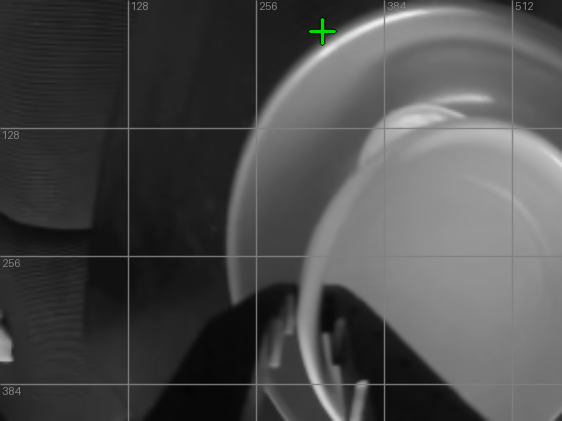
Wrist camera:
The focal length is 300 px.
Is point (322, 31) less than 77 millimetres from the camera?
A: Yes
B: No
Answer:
B: No
